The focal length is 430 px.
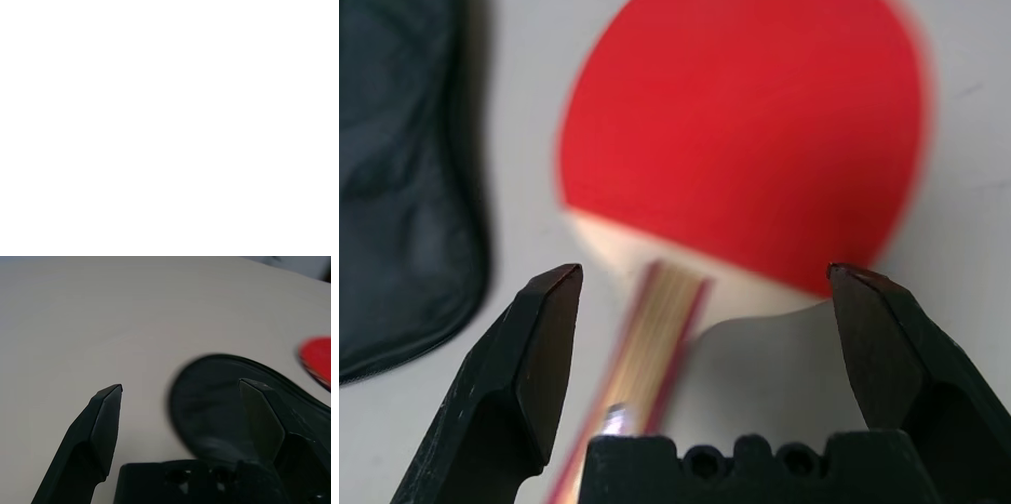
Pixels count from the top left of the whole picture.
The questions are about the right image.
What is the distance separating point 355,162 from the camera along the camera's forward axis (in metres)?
0.187

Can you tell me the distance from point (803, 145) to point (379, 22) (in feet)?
0.676

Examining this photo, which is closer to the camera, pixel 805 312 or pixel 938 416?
pixel 938 416

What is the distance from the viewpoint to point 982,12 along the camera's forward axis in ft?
0.549

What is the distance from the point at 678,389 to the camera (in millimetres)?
154

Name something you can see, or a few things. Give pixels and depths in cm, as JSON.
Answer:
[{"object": "paddle", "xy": [743, 134], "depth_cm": 16.7}]

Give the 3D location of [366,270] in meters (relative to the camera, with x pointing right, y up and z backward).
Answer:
(-0.134, -0.008, -0.183)

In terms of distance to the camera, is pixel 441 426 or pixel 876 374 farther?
pixel 876 374

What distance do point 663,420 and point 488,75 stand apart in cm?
17.4

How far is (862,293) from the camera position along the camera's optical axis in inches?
4.14

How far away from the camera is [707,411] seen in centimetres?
14.9

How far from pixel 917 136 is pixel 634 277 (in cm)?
11.9

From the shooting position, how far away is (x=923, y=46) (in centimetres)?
16.6

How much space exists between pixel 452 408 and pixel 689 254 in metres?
0.103

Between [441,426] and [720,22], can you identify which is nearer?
[441,426]

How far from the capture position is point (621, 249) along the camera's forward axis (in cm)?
16.6

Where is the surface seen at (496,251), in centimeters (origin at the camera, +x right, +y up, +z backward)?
(-7.8, 0.0, -18.5)

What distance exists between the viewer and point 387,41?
19.9 cm
